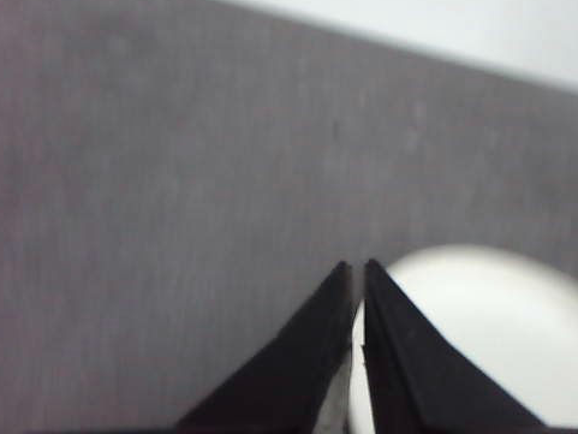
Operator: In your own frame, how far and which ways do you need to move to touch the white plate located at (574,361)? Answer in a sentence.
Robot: The white plate located at (574,361) is 0.131 m to the right, 0.170 m down and 0.164 m forward.
